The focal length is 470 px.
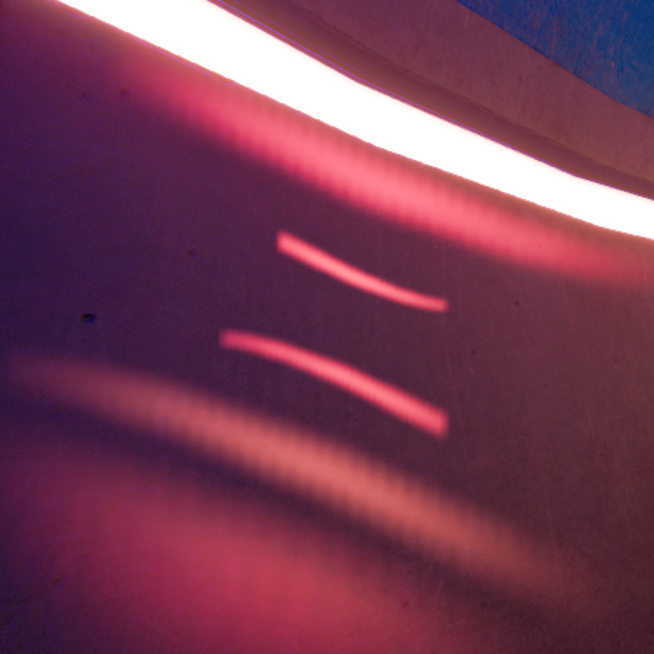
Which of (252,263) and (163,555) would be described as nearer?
(163,555)

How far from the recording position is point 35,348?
2.52m

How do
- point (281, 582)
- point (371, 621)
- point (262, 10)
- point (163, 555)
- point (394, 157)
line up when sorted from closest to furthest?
point (163, 555) → point (281, 582) → point (371, 621) → point (262, 10) → point (394, 157)

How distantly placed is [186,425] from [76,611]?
40.0 inches

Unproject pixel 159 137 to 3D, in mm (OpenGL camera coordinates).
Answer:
(-1126, 1286, -3190)

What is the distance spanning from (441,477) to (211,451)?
2.03m

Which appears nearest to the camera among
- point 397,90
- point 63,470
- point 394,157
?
point 63,470

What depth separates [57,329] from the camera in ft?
8.51

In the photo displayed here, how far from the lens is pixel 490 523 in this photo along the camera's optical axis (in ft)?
13.4

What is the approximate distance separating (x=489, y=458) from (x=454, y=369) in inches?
34.5

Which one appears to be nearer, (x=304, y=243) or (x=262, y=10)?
(x=304, y=243)

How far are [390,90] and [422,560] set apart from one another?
4555 mm

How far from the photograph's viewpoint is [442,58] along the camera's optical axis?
15.4 feet

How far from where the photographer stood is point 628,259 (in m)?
6.39

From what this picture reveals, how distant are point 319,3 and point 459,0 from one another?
1738 millimetres

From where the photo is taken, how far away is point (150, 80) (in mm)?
3206

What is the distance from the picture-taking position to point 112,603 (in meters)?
2.45

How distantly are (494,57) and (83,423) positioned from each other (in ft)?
17.5

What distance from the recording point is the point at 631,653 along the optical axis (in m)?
4.58

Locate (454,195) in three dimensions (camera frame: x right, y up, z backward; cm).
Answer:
(136, 140, -485)

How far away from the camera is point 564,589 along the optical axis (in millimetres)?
4330

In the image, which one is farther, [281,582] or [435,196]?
[435,196]

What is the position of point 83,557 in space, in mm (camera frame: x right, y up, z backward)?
(-1217, -1157, -2429)
